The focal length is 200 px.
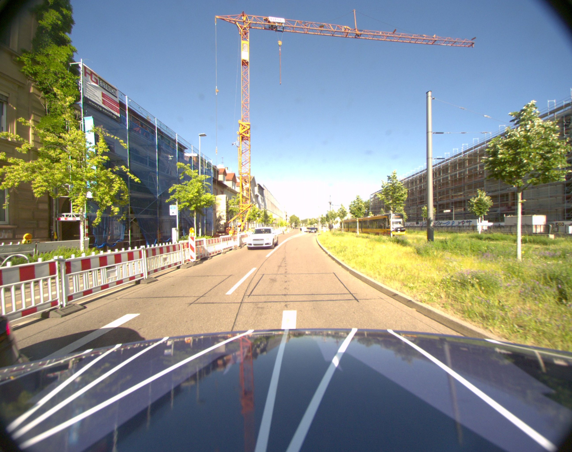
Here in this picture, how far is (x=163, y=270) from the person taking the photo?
7.15 meters

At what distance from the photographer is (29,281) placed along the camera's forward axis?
11.5ft

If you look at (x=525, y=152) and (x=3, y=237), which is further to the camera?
(x=3, y=237)

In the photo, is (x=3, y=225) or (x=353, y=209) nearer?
(x=3, y=225)

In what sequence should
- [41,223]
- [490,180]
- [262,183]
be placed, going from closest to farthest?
[490,180], [41,223], [262,183]

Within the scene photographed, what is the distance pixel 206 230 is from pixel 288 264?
20944 mm

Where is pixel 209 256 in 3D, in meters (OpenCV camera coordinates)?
(-4.24, 1.51, 10.93)

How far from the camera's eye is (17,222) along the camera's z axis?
874 centimetres

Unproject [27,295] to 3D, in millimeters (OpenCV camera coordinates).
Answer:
(-7222, 1877, 5588)

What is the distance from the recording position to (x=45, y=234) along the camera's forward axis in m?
9.68

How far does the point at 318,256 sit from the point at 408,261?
4.12m

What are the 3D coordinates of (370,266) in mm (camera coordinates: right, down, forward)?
(2786, 1273, 6725)

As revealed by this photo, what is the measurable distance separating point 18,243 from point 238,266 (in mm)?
9598

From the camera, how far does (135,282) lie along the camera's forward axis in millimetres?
5872

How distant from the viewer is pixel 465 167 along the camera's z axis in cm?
5126

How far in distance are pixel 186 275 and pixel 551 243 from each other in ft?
78.1

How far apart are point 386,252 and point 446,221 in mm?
53730

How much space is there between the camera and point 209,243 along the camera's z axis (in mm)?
10949

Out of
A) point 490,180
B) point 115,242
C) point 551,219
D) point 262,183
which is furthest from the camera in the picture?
point 262,183

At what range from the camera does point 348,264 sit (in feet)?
24.7

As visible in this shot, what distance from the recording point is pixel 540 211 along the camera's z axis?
3630cm

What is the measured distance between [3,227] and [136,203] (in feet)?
19.7

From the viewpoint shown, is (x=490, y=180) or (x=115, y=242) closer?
(x=490, y=180)
